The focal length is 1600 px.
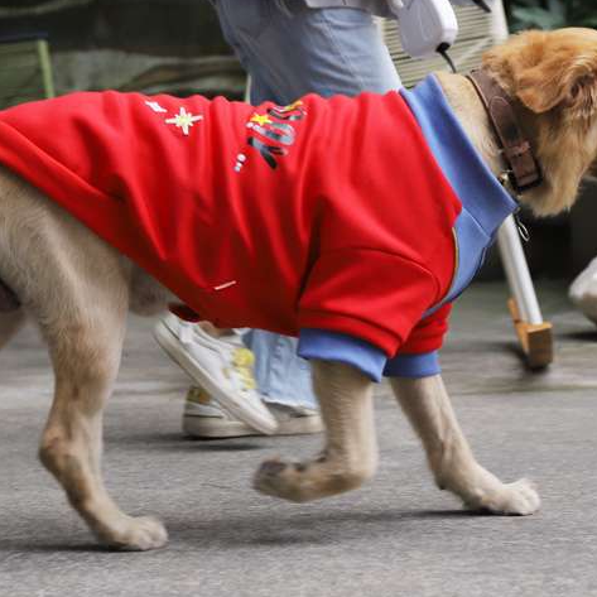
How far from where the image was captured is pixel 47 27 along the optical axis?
8.64 m

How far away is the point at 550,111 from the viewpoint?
3138 mm

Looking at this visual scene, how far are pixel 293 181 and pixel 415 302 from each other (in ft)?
1.05

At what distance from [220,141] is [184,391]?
6.85 ft

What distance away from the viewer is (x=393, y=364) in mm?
3221

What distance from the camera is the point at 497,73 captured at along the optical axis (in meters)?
3.16

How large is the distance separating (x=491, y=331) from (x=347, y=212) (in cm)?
330

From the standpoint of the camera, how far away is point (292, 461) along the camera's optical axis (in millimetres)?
3052

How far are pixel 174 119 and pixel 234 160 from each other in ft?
0.49

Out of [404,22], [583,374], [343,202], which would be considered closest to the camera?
[343,202]

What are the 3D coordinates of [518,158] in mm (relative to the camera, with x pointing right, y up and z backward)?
(430, 275, -3142)

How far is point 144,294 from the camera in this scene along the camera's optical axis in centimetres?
315

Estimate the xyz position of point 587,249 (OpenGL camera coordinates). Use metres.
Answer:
(1.31, 0.23, -7.33)

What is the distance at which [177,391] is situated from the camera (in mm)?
5027

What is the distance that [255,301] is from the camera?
121 inches

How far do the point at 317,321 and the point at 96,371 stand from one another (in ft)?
1.39

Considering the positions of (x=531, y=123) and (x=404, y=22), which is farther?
(x=404, y=22)

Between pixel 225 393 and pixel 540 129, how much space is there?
4.02 ft

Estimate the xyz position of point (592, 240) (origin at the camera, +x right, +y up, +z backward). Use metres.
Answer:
(1.33, 0.26, -7.27)

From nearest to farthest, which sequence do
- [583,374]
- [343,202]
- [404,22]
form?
[343,202]
[404,22]
[583,374]

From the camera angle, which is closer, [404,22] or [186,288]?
[186,288]

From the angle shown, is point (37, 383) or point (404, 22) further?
point (37, 383)

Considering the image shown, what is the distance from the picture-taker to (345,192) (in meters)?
2.95
